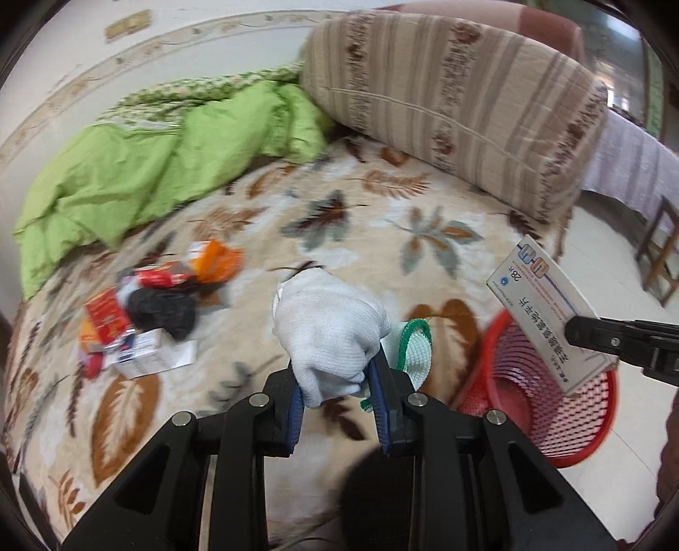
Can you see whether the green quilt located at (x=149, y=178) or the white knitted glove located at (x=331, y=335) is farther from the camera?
the green quilt
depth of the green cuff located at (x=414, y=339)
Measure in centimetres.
12.7 centimetres
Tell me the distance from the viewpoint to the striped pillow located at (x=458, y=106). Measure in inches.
14.6 inches
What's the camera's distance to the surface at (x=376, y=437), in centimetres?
20.1 centimetres
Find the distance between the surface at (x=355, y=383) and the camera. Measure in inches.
3.6 inches
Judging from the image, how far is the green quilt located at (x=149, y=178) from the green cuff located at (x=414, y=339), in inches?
26.4 inches
